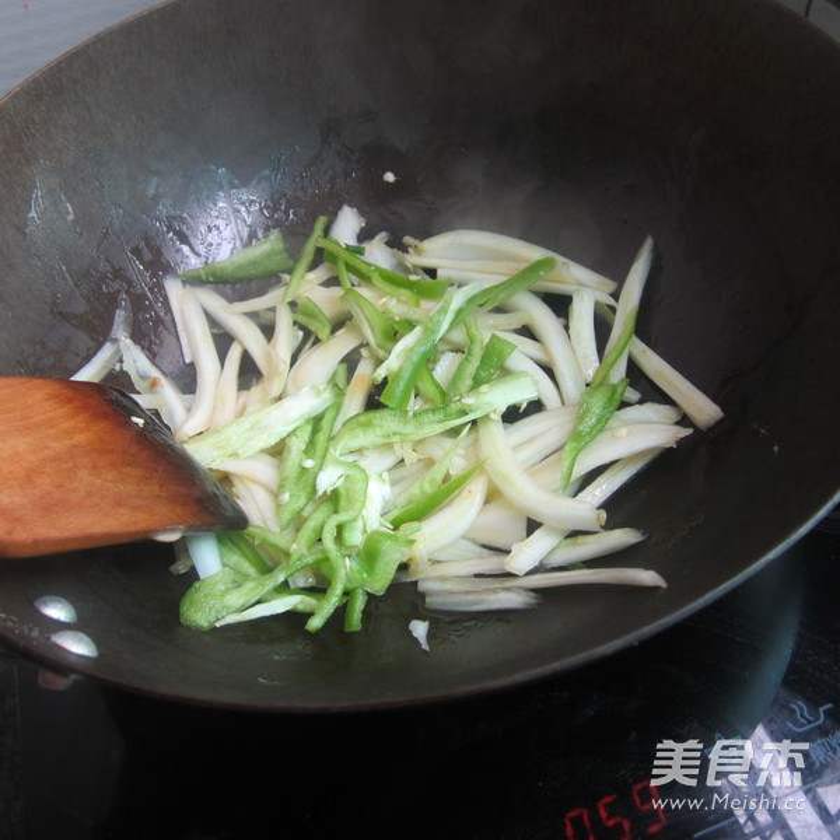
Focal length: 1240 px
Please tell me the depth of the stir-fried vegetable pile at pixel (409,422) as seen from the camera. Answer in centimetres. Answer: 47.1 centimetres.
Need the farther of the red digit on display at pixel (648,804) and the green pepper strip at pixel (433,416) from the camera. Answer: The green pepper strip.
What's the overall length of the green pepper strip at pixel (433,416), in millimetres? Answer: 80 millimetres.
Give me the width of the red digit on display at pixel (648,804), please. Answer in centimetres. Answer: 0.8 centimetres.
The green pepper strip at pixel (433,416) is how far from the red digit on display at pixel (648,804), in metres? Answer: 0.160 metres.
